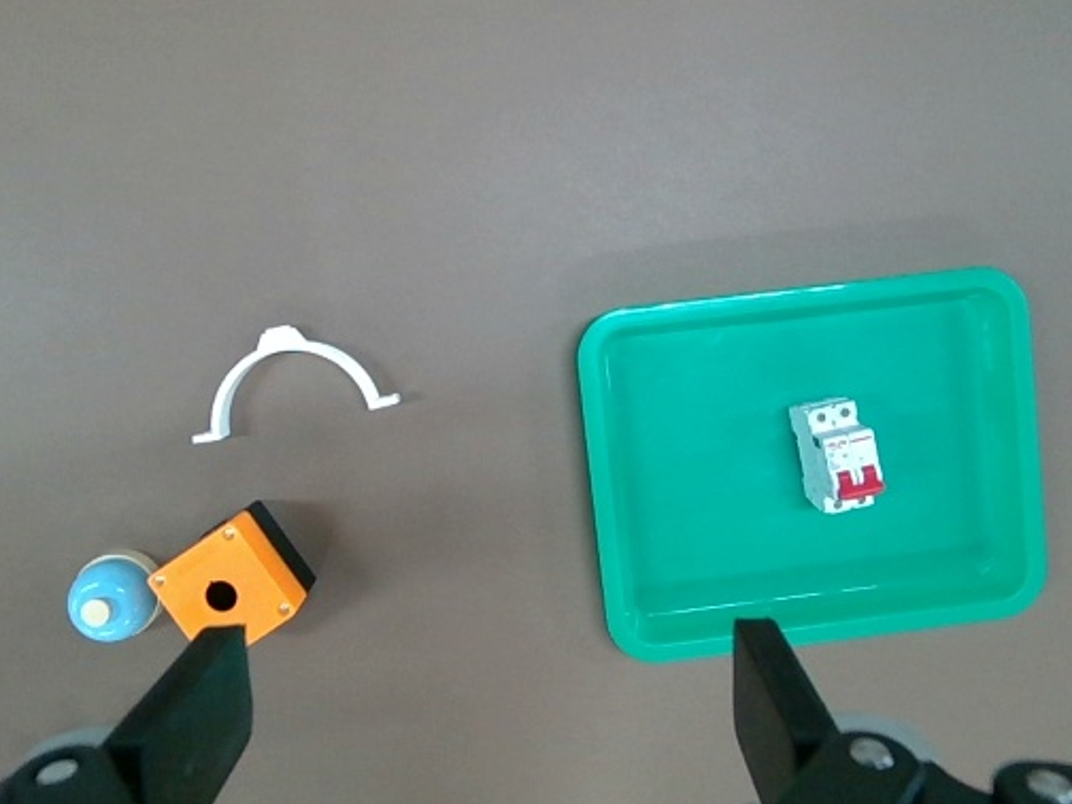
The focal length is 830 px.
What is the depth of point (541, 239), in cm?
61.1
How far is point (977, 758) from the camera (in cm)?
65.0
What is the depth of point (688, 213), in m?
0.613
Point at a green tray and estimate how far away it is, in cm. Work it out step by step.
Position in the image: (713, 537)
Opposite edges: (591, 490), (1037, 439)
Size in the image = sqrt((1037 - 591)**2 + (490 - 439)**2) = 449 px
Physical size ~ 33.0 cm
Distance = focal length * physical size / size in the image = 830 * 33.0 / 449 = 61.0 cm
